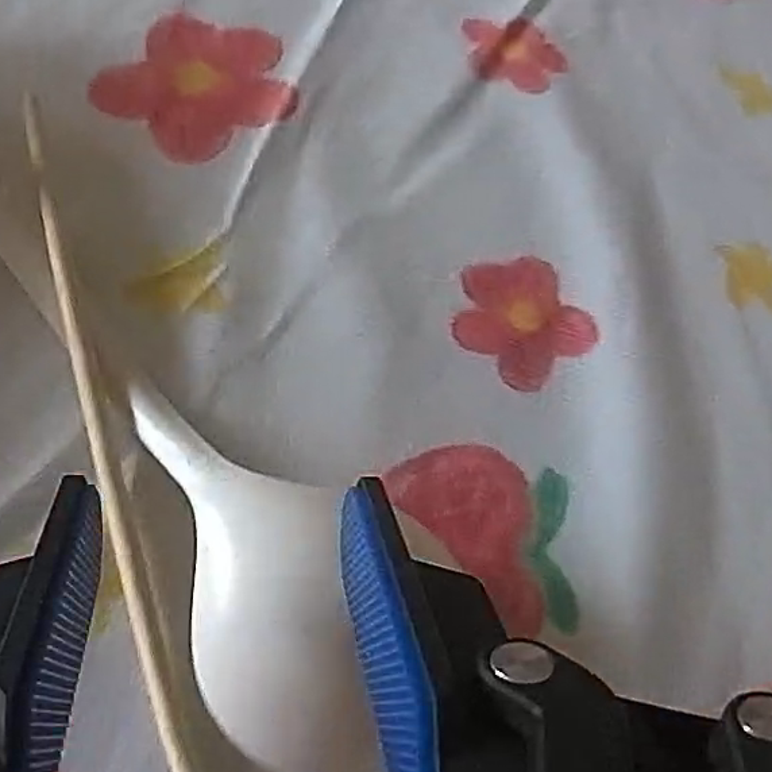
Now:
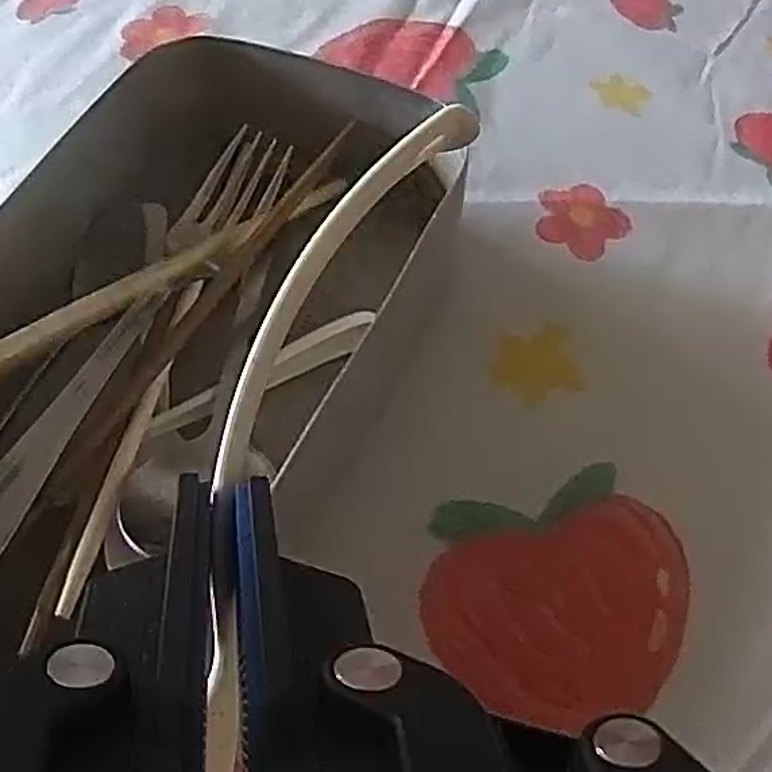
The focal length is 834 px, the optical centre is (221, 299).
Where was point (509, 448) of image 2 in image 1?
out of view
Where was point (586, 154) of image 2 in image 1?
out of view
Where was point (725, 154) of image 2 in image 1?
out of view
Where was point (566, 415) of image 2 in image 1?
out of view
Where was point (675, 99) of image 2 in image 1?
out of view
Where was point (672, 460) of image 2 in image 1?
out of view
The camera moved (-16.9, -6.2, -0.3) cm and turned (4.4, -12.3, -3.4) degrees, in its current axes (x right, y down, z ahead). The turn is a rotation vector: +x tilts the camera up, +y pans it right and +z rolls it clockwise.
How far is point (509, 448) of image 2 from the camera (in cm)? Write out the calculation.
Same point in image 1: out of view, so can't triangulate
Estimated depth ≈ 23.8 cm
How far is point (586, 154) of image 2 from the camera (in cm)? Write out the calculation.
Same point in image 1: out of view, so can't triangulate
Estimated depth ≈ 30.0 cm
